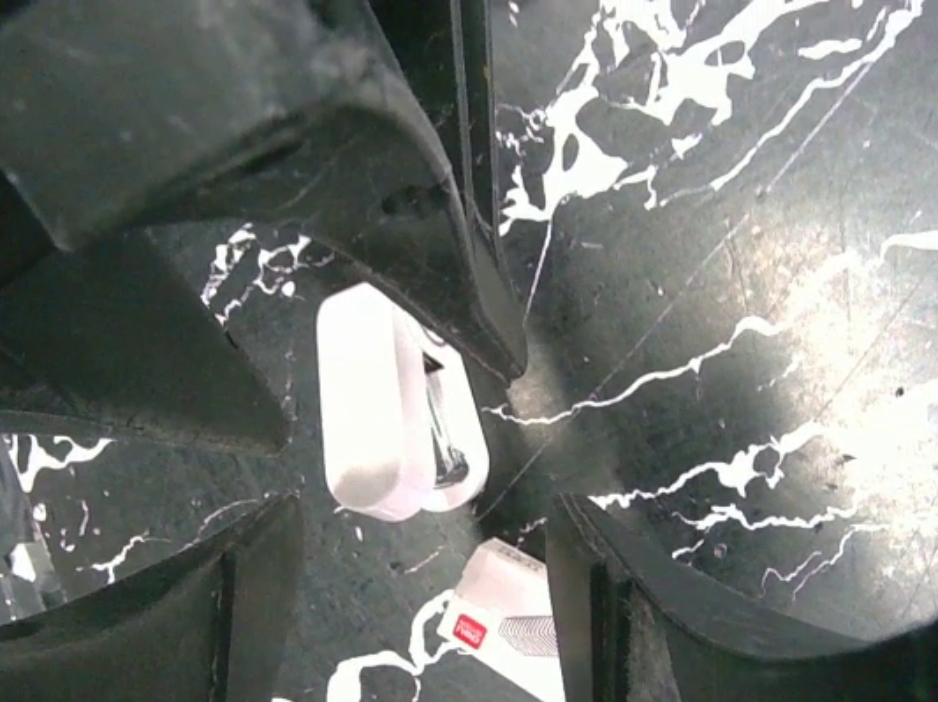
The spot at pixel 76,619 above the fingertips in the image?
no
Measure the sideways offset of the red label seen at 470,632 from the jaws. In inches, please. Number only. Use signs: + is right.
0.4
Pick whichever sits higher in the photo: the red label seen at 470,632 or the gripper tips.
the gripper tips
